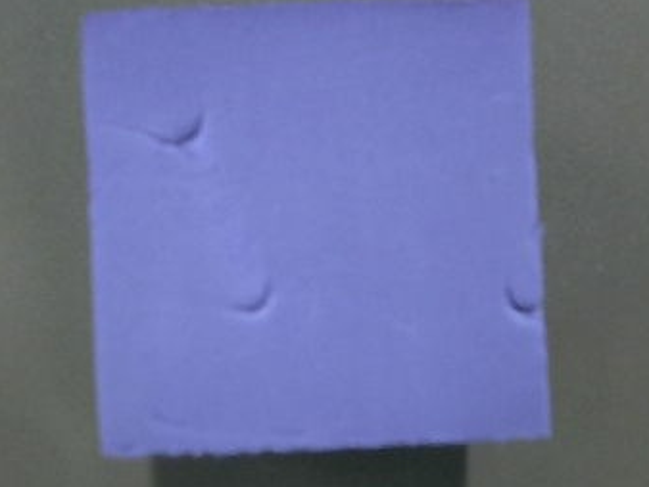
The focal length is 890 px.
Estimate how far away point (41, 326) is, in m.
0.180
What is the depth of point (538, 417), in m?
0.119
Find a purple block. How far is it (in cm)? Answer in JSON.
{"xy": [315, 221], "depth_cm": 11.9}
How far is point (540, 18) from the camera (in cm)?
17.9
